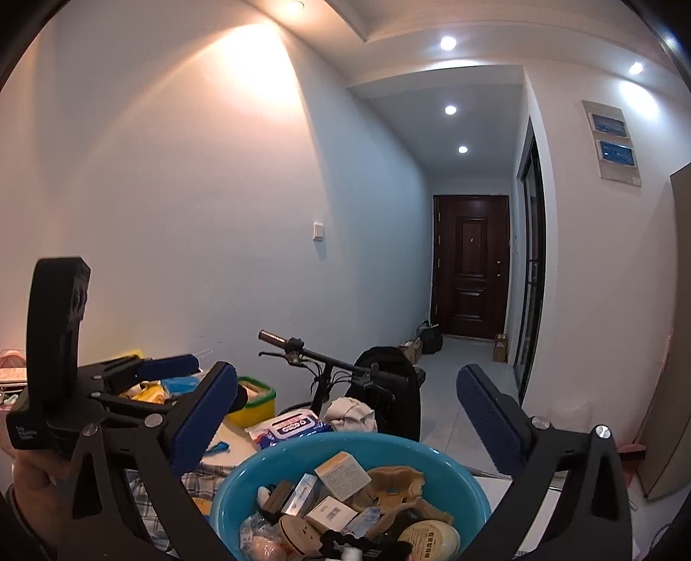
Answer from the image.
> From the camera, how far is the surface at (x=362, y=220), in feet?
6.1
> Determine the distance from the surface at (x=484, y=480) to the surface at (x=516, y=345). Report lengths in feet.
9.3
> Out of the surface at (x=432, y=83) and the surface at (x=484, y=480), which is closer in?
surface at (x=484, y=480)
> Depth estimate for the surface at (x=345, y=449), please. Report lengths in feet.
1.3
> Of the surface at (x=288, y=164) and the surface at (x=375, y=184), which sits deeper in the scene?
surface at (x=375, y=184)
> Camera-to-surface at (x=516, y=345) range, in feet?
8.4
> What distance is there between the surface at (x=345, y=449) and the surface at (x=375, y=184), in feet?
6.5
